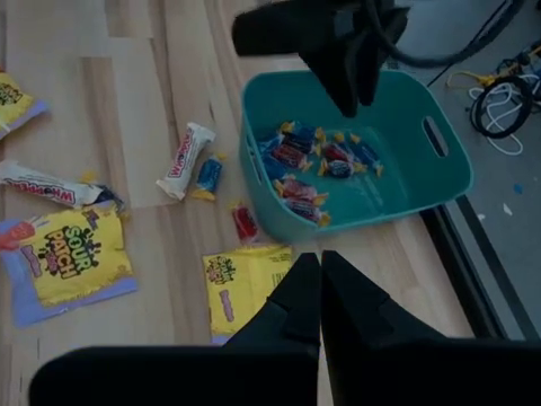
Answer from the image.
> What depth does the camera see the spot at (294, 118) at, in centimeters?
38.4 cm
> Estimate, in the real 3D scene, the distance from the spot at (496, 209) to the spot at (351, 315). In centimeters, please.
182.9 cm
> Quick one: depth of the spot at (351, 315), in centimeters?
6.8 cm
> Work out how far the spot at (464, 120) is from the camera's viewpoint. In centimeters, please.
182.5 cm
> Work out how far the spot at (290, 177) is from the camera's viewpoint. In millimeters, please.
365 mm
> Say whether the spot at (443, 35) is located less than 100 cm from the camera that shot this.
No
